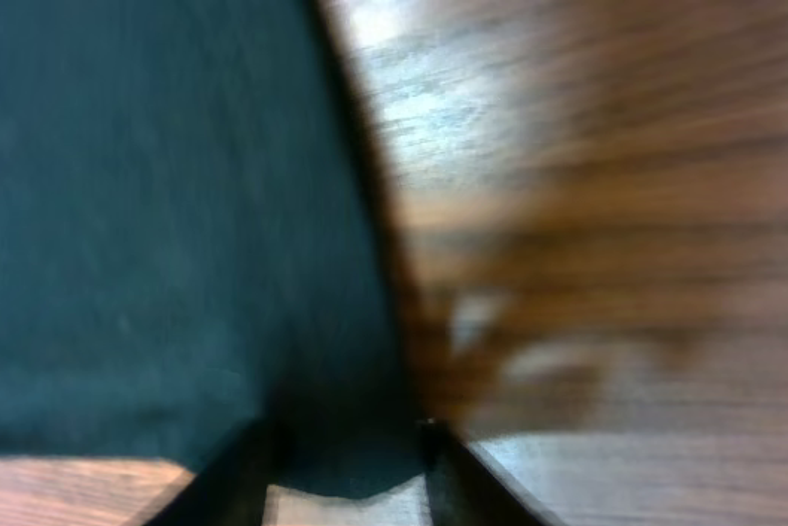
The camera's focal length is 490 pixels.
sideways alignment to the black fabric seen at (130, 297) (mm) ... left: 46
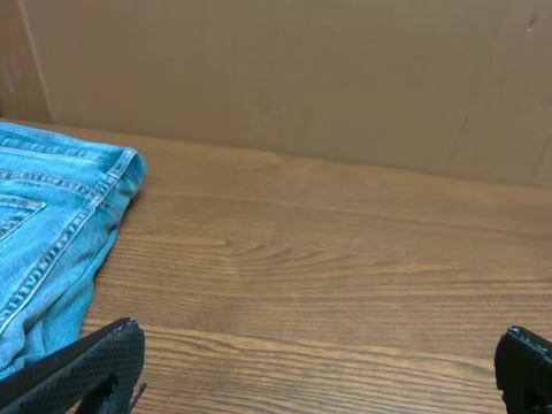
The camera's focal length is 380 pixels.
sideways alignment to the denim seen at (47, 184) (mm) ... left: 262
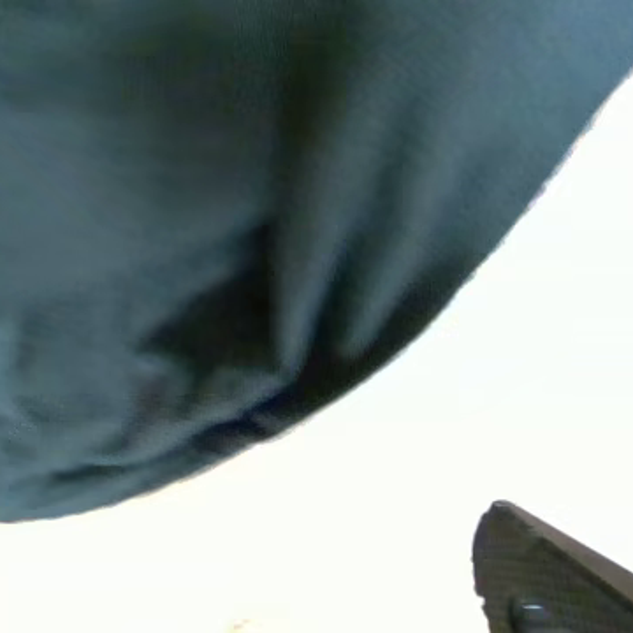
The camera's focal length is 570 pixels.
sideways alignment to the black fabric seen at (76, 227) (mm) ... left: 41
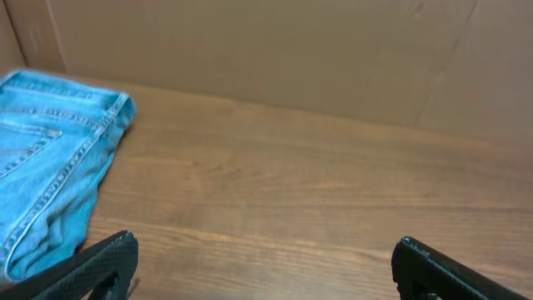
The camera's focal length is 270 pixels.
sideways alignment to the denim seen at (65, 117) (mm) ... left: 263
